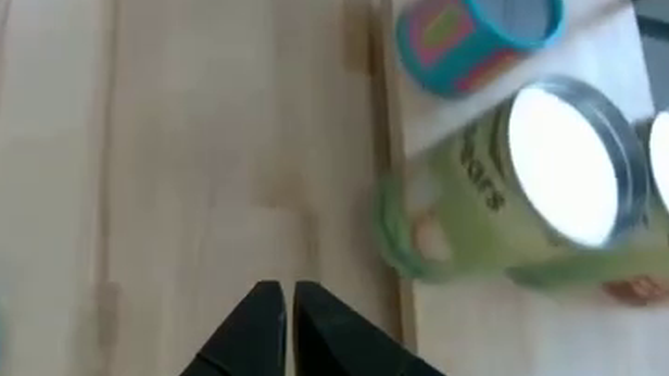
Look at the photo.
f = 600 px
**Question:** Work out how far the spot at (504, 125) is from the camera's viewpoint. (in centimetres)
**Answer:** About 23.6 centimetres

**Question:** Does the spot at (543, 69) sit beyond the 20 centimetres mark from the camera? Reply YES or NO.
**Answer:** YES

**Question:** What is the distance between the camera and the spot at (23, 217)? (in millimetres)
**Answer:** About 273 millimetres

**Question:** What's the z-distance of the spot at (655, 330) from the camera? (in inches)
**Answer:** About 14.7 inches

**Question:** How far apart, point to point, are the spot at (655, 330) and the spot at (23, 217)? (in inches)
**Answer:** About 14.0 inches

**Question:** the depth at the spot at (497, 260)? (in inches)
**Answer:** About 10.2 inches

